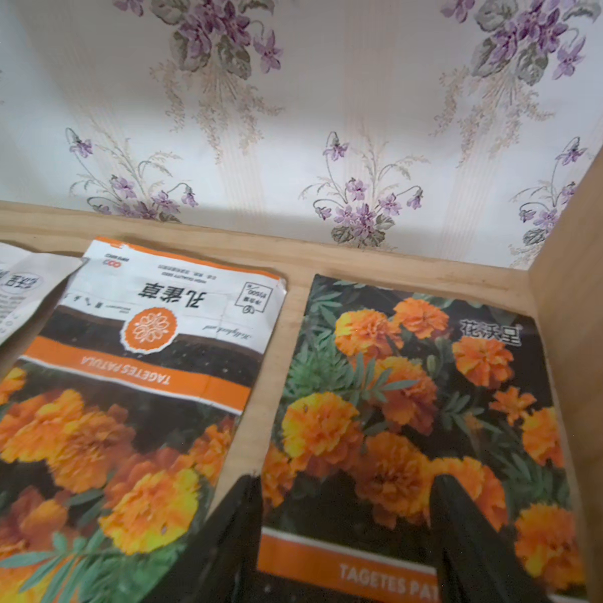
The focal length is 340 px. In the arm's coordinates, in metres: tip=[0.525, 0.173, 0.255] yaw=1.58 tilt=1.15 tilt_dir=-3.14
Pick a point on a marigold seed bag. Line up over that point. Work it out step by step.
Marigold seed bag: at (407, 416)
Going straight down, the gripper lands at: (341, 514)
Offset right in the image ≈ 0.026 m
Offset up in the image ≈ 0.032 m
Image right, in the arm's axes = (cos(yaw), sin(yaw)) = (cos(1.58), sin(1.58)) = (-0.009, 1.000)
Image up, in the arm's axes = (-sin(yaw), cos(yaw)) = (-1.000, -0.009)
Move = offset right × image right + offset up × image up = 0.026 × (-0.009, 1.000) + 0.032 × (-1.000, -0.009) = (-0.032, 0.026) m
New position = tip + move = (0.525, 0.173) + (-0.032, 0.026) = (0.493, 0.199) m
Distance to move = √((-0.032)² + 0.026²) = 0.041 m
Lined up before moving (within 0.02 m)? 0.041 ≥ 0.02, so no
